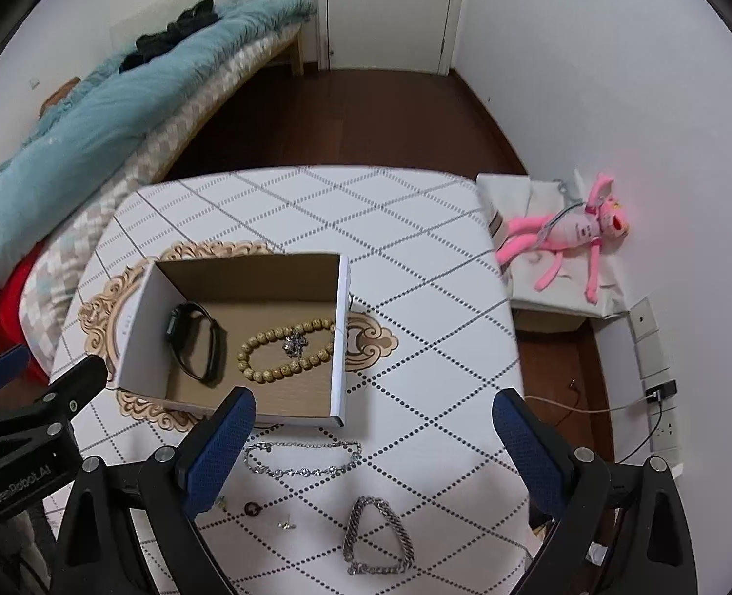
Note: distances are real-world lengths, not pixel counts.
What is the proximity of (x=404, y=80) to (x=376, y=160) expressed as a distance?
104.1cm

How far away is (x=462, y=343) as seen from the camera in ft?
0.862

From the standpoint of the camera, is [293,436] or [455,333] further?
[455,333]

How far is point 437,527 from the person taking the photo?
0.183 metres

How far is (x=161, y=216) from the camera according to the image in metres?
0.343

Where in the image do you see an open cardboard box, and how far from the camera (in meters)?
[339,336], 0.190 meters

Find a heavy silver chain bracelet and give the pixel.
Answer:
[378,536]

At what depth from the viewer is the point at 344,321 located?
0.196m

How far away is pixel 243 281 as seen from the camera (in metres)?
0.249

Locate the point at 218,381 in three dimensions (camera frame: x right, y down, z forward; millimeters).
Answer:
(-132, 74, 238)

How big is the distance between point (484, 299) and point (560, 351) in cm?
61.7

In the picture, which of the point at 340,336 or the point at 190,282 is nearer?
the point at 340,336

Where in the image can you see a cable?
[661,412]

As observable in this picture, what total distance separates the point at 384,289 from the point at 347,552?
23.9 centimetres

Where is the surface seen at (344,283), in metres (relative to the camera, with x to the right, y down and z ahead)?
(-0.015, -0.010, 0.210)

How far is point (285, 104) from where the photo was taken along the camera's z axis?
4.514 ft

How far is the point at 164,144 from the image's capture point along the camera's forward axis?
0.485 m

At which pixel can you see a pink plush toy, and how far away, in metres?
(571, 233), 0.590 metres

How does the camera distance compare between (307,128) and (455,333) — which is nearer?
(455,333)

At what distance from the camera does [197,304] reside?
249mm

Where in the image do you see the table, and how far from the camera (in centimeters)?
(425, 267), 30.3 centimeters

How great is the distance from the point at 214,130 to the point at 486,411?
5.486 ft

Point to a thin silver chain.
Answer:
(303, 463)
